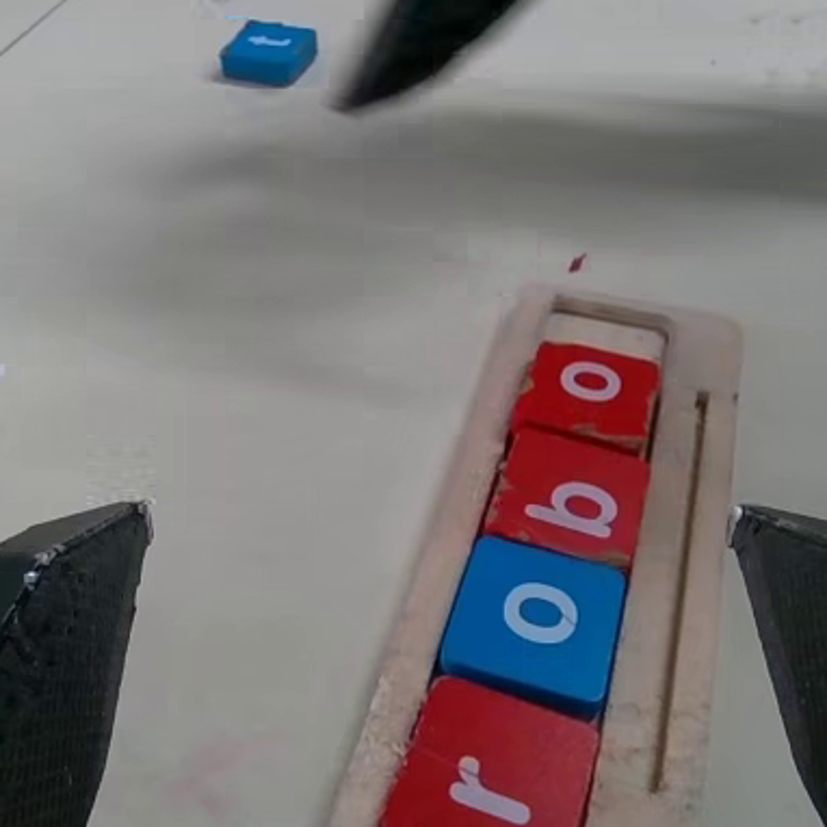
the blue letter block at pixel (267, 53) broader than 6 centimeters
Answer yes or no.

No.

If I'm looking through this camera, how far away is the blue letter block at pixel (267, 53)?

About 33.3 centimeters.

